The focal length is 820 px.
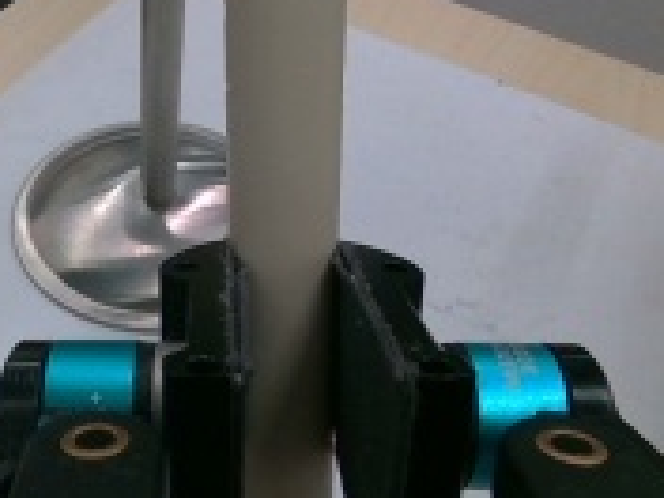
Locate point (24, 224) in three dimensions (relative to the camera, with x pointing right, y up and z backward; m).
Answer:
(-0.158, 0.013, -0.402)

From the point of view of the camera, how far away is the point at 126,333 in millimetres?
377

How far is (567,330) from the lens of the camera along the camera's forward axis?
42.6 centimetres

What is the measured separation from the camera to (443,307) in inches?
16.57

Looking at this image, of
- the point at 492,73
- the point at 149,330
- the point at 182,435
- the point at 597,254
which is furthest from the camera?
the point at 492,73

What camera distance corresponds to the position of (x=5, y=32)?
536mm

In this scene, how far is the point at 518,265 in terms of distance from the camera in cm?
45.0

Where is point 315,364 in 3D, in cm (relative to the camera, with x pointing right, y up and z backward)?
(-0.3, -1.5, -10.5)

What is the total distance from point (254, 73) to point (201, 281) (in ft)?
0.081

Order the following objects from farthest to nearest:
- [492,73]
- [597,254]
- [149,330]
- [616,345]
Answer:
[492,73]
[597,254]
[616,345]
[149,330]

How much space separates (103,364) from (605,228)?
435mm

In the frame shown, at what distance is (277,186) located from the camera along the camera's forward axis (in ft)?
0.320

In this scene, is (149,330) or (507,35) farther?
(507,35)

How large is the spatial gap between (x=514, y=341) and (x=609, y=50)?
4.902 feet

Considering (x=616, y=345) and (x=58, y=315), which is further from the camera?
(x=616, y=345)

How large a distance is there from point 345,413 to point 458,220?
0.374m

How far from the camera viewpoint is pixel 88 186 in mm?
426

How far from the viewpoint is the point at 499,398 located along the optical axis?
82 millimetres

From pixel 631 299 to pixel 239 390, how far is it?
1.332 feet

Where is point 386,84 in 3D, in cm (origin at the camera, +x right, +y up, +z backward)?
(3.2, 10.4, -53.5)

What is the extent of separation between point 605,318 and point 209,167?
0.219m

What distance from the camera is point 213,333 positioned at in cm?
8.1

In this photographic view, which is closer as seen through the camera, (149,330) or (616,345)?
(149,330)
